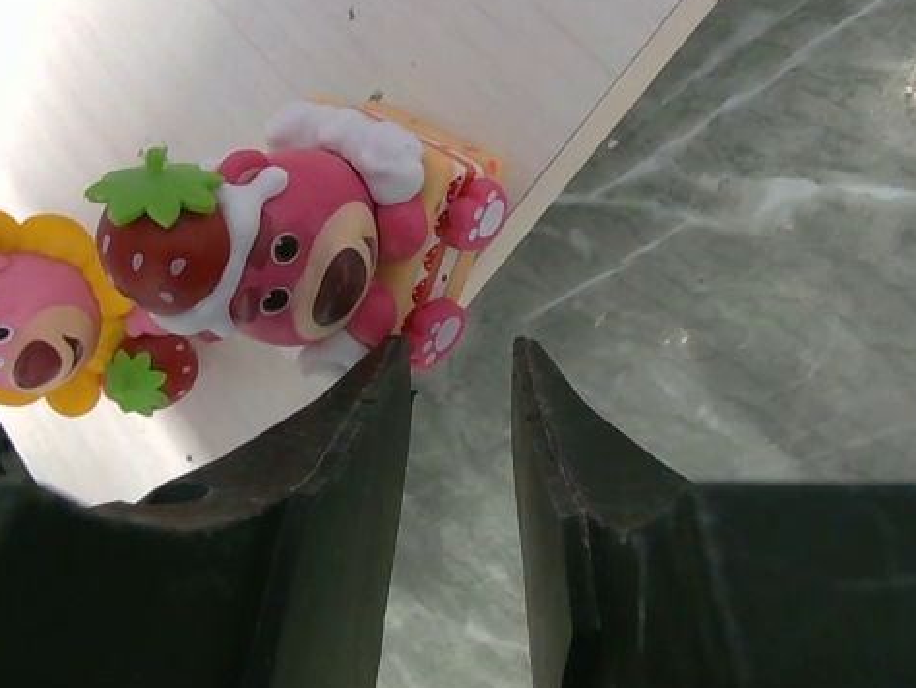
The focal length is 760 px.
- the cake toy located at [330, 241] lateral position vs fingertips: 2.0 centimetres to the left.
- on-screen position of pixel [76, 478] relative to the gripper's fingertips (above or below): Below.
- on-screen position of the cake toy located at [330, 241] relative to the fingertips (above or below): Above.
